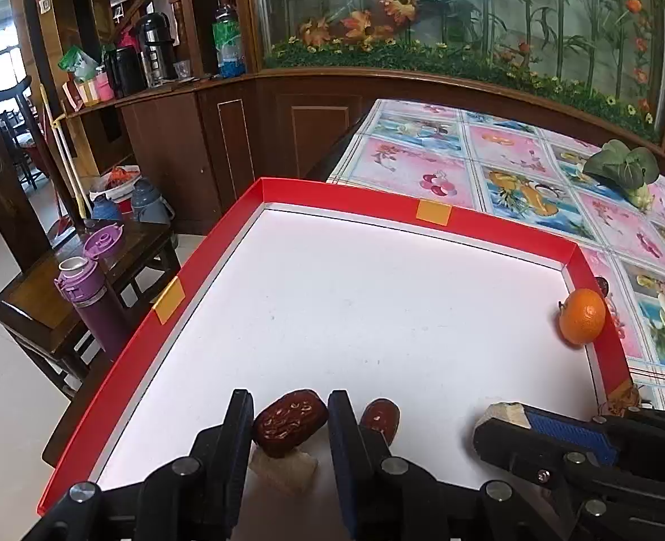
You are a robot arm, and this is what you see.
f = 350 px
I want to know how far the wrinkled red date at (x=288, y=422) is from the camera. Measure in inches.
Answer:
4.1 in.
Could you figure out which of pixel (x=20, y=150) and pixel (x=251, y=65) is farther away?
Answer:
Pixel (x=20, y=150).
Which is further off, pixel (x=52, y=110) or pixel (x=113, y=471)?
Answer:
Pixel (x=52, y=110).
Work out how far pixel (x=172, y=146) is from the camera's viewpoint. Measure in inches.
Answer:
51.7 in.
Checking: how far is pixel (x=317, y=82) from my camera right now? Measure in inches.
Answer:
46.9 in.
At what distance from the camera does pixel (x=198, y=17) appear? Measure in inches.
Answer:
42.1 in.
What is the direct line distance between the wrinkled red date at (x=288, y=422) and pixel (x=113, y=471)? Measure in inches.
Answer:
3.7 in.
